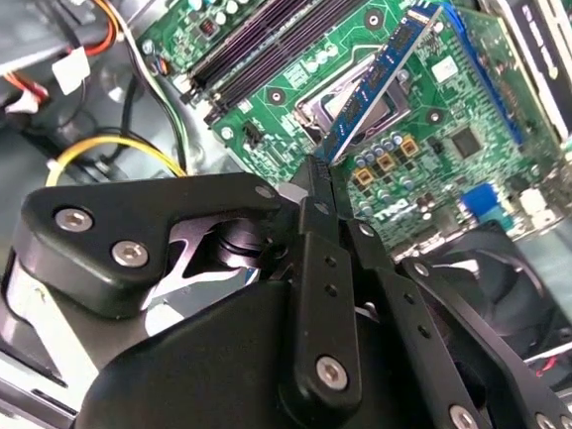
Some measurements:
[request] Find the real distance, not the image one, between the spot at column 338, row 79 and the spot at column 316, row 25.
a) 1.4 in b) 0.8 in
[reply] a) 1.4 in
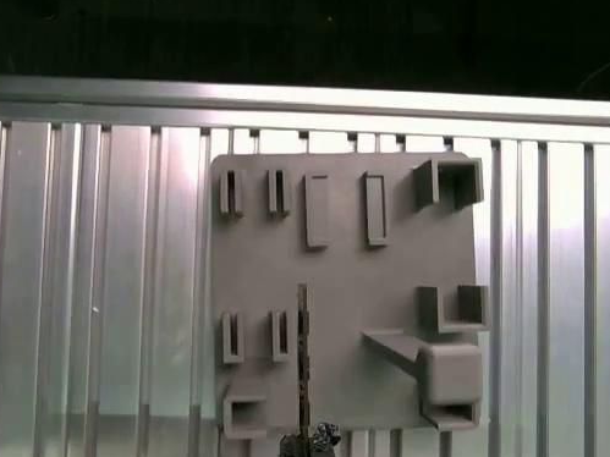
[request] Find the real distance, not the image one, between the spot at column 608, row 4 and the spot at column 323, row 293.
a) 53.9 in b) 90.2 in
[reply] a) 53.9 in
